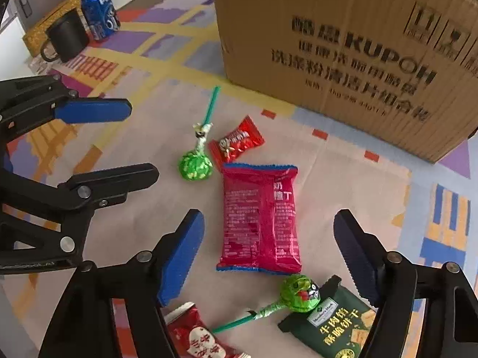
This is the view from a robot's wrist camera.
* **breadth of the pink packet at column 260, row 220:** 0.05 metres.
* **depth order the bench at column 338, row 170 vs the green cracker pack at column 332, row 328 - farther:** The bench.
